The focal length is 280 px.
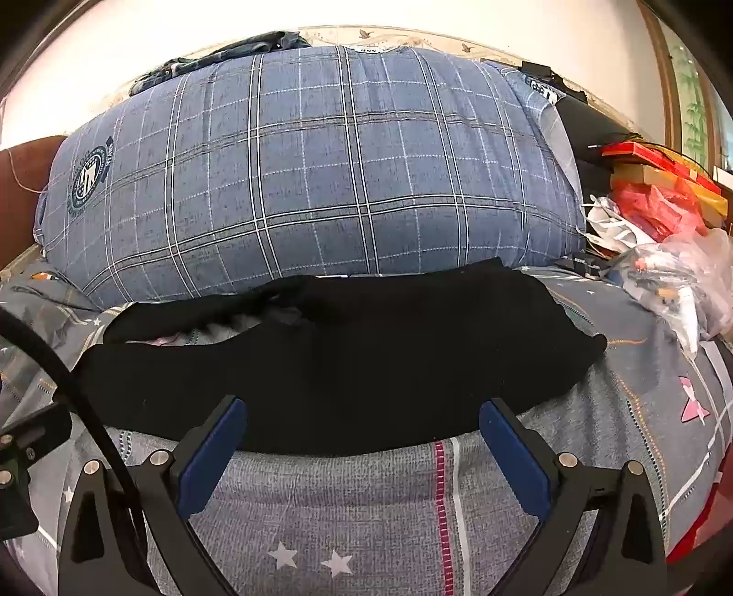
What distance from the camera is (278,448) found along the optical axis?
15.7 cm

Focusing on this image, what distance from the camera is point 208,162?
35.2cm

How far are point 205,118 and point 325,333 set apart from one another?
421mm

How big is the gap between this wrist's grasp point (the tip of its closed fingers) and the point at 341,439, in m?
0.052

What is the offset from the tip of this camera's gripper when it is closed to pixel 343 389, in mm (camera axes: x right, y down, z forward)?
(-14, 13, 64)

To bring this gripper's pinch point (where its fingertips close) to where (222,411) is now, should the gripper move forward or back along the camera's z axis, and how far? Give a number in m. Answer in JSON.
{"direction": "back", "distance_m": 0.038}

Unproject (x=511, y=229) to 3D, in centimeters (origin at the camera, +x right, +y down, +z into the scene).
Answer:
(26.8, -15.7, 44.0)

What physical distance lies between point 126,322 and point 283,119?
1.254 feet

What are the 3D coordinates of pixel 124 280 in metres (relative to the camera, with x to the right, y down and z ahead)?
(-0.428, -0.066, 0.378)

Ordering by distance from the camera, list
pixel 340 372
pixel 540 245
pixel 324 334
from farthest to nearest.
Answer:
pixel 540 245, pixel 324 334, pixel 340 372

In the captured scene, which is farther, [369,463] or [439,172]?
[439,172]

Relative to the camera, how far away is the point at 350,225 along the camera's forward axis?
0.408 metres

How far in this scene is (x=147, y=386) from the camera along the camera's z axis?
19.8cm

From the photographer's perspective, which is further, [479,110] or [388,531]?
[479,110]

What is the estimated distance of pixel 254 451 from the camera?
156 millimetres

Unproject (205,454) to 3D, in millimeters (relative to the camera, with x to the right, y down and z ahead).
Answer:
(-48, 42, 70)

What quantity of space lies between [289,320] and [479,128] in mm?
451

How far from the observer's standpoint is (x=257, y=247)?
1.317 ft

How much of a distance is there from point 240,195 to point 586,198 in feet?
2.264

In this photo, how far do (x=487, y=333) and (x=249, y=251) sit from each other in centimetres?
34.7

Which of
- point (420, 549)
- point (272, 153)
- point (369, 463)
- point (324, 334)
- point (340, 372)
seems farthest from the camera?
point (272, 153)

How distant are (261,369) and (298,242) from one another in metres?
0.252

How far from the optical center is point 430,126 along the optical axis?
1.243 feet

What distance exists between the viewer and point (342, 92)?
1.155ft

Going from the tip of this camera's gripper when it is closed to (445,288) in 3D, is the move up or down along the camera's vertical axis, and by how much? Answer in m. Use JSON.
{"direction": "up", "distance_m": 0.067}

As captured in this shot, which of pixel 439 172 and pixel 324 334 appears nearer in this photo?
pixel 324 334

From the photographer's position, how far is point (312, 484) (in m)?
0.141
